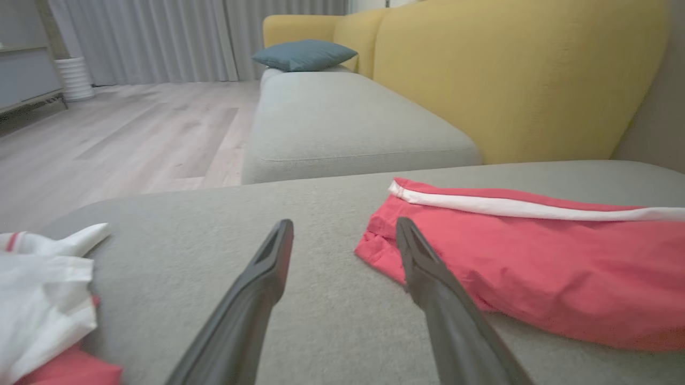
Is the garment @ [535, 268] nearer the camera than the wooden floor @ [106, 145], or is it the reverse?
garment
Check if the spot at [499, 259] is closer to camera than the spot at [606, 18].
yes
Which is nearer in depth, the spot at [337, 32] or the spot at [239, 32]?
spot at [337, 32]
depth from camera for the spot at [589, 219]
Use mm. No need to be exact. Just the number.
233
